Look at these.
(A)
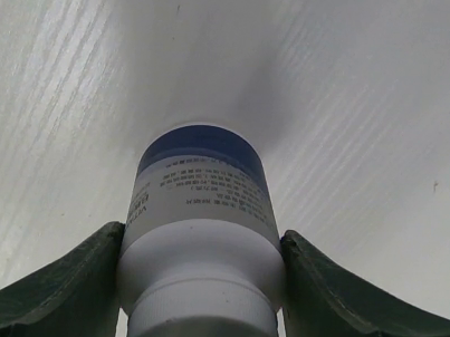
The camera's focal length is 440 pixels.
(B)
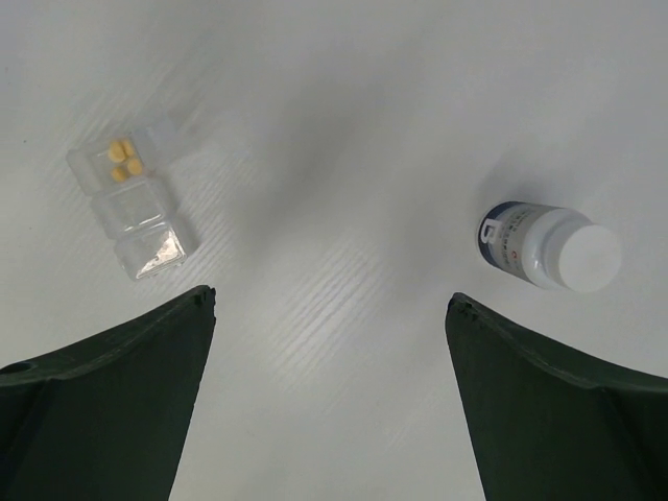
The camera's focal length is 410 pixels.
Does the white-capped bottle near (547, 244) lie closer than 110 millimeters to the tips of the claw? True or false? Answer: false
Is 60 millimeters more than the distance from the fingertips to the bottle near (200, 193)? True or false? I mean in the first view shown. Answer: true
